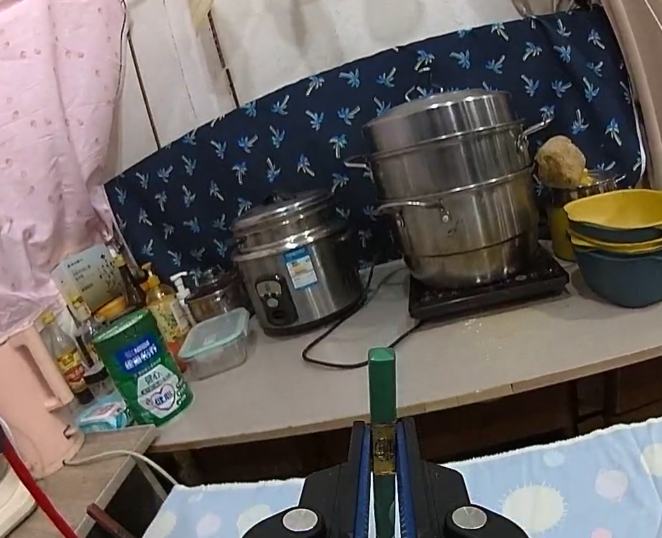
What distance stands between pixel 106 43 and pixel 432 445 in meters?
1.384

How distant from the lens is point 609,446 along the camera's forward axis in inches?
14.05

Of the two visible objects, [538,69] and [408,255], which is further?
[538,69]

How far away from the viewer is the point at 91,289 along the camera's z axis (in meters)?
1.078

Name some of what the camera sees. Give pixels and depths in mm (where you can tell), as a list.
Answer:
- red chopstick (33, 488)
- green chopstick (382, 404): 104 mm

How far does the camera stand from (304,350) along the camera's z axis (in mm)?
787

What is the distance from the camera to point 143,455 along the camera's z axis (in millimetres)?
638

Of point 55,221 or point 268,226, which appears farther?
point 55,221

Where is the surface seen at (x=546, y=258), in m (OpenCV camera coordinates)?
(0.391, -0.027, 0.725)

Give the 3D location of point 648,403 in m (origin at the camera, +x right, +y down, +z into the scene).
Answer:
(0.554, 0.221, 0.583)

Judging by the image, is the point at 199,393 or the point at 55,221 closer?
the point at 199,393

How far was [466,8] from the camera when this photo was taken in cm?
97.5

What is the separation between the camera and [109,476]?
0.537m

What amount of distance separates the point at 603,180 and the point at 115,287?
1.267m

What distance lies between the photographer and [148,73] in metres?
1.175

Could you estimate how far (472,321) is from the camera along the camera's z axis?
0.693 meters

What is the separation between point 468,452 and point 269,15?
1.181 metres

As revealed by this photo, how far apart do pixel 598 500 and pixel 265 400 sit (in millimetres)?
510
